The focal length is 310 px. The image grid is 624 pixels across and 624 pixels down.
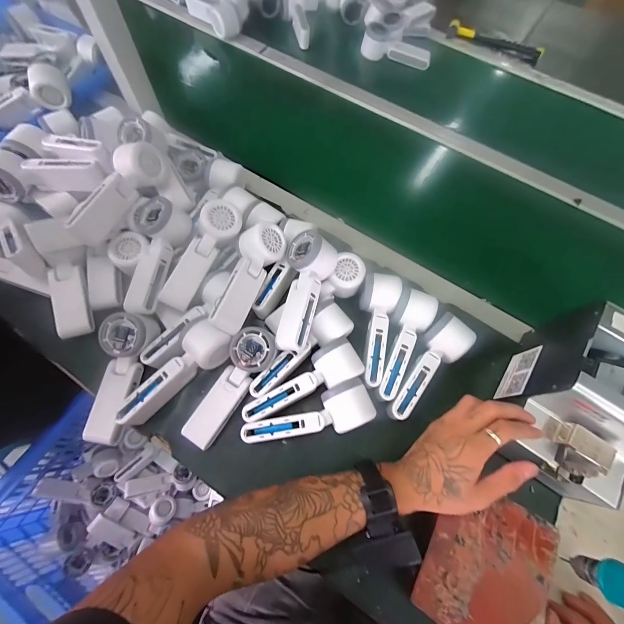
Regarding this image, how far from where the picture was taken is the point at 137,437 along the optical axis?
31.38 inches

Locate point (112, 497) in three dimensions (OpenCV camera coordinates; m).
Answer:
(-0.483, 0.449, 0.749)

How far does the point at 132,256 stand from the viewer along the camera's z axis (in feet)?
1.45

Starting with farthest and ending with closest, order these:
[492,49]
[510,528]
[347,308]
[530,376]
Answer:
[492,49] → [347,308] → [530,376] → [510,528]

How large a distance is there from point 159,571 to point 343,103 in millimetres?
891

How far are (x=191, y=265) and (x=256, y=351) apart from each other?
151 millimetres

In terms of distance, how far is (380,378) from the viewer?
409mm

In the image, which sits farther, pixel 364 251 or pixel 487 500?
pixel 364 251

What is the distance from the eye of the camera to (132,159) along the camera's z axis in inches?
16.79

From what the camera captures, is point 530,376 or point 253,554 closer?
point 253,554

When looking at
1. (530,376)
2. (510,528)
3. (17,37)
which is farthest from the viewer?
(17,37)

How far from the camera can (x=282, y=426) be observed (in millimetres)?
383

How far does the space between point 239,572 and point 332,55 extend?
1.16 meters

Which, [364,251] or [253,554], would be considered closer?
[253,554]

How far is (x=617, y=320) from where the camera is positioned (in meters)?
0.33

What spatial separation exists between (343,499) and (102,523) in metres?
0.72

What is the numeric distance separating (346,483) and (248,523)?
0.11m

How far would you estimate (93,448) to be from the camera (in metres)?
0.79

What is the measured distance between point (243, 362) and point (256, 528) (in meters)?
0.18

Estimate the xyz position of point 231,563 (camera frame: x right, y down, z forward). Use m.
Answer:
(-0.078, 0.242, 0.298)

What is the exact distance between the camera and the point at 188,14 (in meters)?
0.75

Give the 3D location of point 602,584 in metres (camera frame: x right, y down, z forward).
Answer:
(0.259, 0.243, 0.276)

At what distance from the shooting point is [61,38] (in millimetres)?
598
